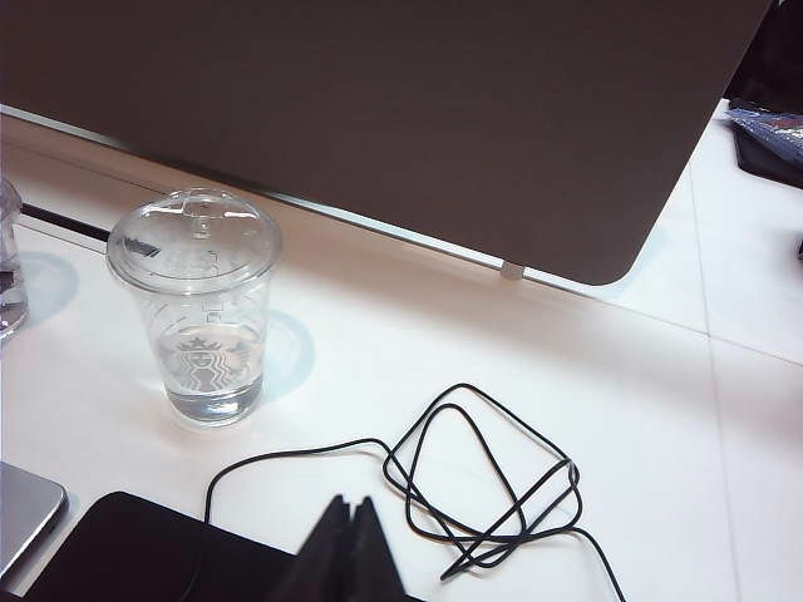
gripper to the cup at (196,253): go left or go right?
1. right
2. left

2.

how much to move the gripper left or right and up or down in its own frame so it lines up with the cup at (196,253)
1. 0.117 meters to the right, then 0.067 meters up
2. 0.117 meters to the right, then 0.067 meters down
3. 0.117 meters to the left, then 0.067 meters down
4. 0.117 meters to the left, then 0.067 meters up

3.

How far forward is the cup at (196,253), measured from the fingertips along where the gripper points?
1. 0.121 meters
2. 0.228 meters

2.

